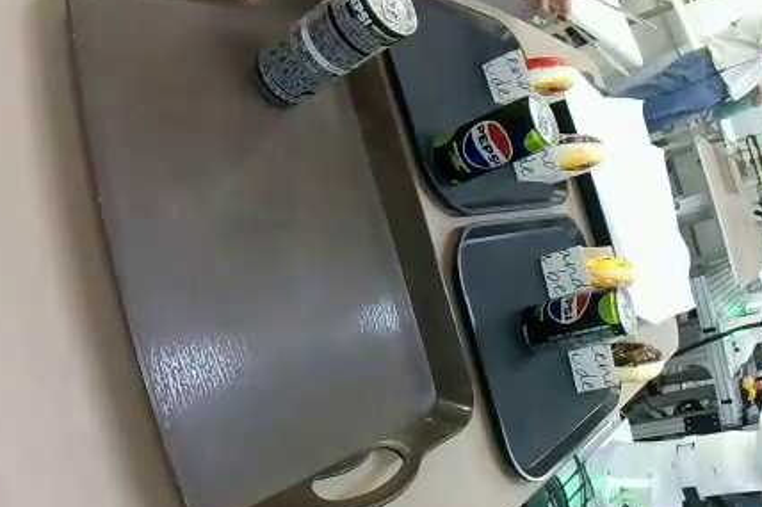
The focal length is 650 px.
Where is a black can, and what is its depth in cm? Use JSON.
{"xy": [515, 128], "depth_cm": 55.0}
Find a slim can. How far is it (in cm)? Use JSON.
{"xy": [369, 13], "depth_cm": 36.0}
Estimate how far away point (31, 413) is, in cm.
27.9
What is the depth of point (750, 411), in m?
2.618
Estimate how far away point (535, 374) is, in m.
0.670
